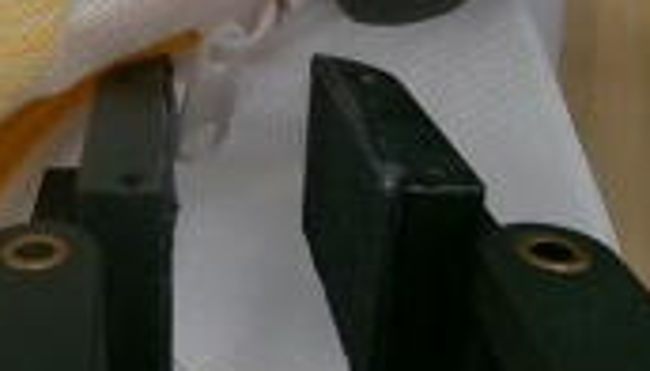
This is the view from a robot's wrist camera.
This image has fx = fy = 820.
- Please estimate how far the spot at pixel (451, 350) lies from the spot at pixel (35, 255). Give it in centimetres. Answer in JSON.
- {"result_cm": 3.8}
- What's the distance to the spot at pixel (542, 274) from the camera position? Give it in centimetres. Answer in JSON.
- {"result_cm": 7.1}
- From the viewpoint of this shot, is the spot at pixel (111, 206) under 4 centimeters away? Answer in JSON.
- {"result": false}
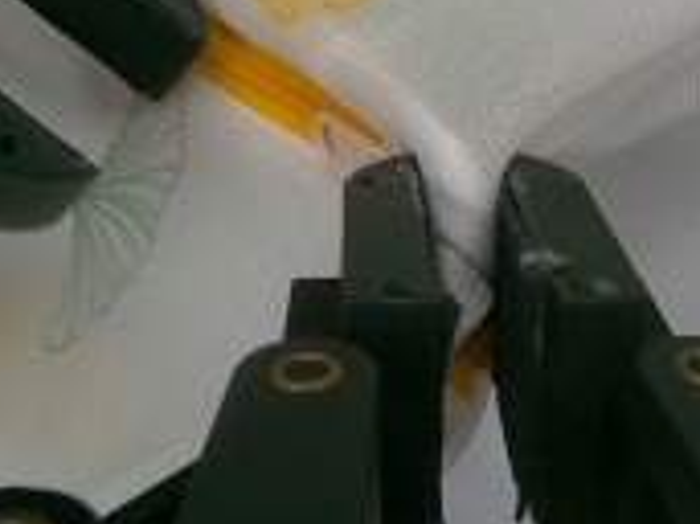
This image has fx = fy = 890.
- Please estimate how far the spot at pixel (550, 71) lies from the spot at pixel (18, 137). Give it in centimetres. Answer in JSON.
- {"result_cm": 7.6}
- What's the distance to the spot at pixel (104, 472) from the camera position? Give it in centimetres. Answer in JSON.
- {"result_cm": 17.3}
- From the viewpoint of this shot, is the spot at pixel (280, 116) under 10 centimeters away? Answer in JSON.
- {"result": false}
